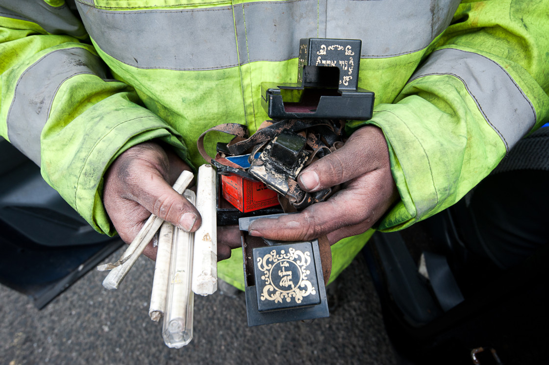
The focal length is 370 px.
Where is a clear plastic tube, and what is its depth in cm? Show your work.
Pixel: (179, 288)
Endpoints: (176, 348), (187, 190)
Size in the image = √((187 - 176)² + (348 - 190)²) = 158 px
Physical size ≈ 15.5 cm
Depth = focal length · physical size / size in the image = 370 · 15.5 / 158 = 36.3 cm
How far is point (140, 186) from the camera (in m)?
0.41
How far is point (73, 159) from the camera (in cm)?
42.8
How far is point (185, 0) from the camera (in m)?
0.40
